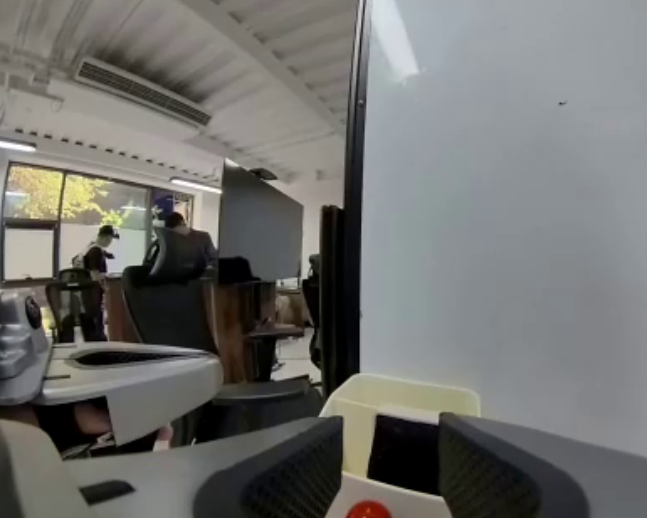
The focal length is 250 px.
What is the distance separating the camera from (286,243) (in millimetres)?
2834

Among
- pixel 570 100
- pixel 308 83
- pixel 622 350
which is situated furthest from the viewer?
pixel 308 83

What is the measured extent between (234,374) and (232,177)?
1.747 m

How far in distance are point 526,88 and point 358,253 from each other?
0.232m

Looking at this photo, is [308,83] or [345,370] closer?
[345,370]

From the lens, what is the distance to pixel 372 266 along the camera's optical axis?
0.239 meters

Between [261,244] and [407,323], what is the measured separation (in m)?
2.204

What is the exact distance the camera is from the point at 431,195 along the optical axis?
21.3 centimetres

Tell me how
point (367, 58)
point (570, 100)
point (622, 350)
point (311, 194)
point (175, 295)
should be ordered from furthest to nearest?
point (311, 194)
point (175, 295)
point (367, 58)
point (570, 100)
point (622, 350)

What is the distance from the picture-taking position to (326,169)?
4965 millimetres

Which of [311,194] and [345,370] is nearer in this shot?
[345,370]

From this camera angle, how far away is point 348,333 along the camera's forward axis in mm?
243

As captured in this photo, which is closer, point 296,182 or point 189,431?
point 189,431

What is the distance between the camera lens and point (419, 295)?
212 mm

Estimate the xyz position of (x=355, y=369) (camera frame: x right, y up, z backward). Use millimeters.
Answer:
(29, -110, -239)

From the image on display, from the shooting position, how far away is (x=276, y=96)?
381.1 cm

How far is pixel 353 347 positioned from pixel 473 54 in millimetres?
329

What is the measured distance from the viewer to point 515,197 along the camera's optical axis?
0.563ft

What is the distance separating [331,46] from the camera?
280.0 centimetres

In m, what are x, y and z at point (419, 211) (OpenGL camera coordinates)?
(0.085, 0.045, -0.218)

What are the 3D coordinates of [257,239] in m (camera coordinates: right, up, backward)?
(-0.570, 0.169, -2.260)

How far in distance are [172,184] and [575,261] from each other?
703.3 cm

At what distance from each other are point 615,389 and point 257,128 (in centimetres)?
554.8
